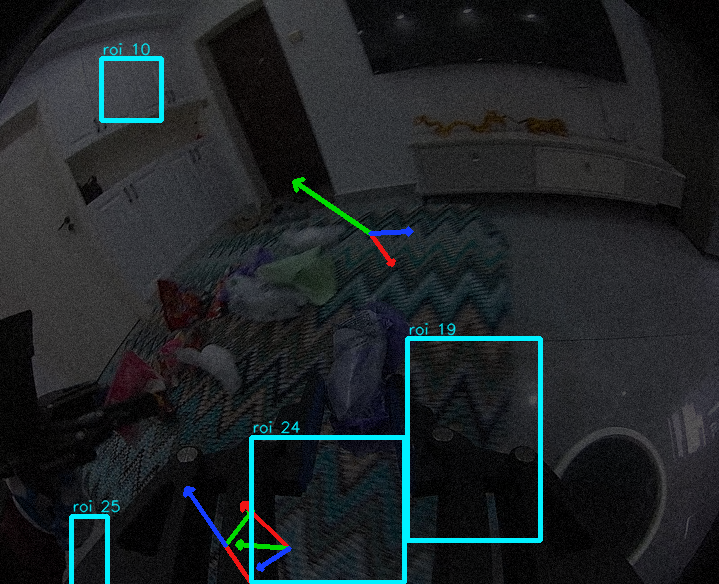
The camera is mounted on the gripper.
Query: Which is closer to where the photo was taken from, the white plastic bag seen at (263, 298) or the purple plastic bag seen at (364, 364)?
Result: That would be the purple plastic bag.
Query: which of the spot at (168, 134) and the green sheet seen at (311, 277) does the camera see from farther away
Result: The spot at (168, 134), it's more distant.
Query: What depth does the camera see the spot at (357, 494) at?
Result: It's 5.9 inches away.
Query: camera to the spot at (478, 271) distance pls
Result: Roughly 10.3 inches.
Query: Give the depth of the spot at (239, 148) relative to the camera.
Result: 80.9 inches, roughly.
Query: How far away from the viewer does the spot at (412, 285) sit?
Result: I'd say 10.9 inches.
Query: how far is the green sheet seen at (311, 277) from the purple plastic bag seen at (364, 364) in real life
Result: Somewhere around 8.0 inches.
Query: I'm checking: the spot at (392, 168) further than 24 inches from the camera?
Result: yes
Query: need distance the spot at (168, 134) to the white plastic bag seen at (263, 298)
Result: Best guess: 98.0 inches.
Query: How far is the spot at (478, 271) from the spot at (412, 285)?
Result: My estimate is 2.8 inches.
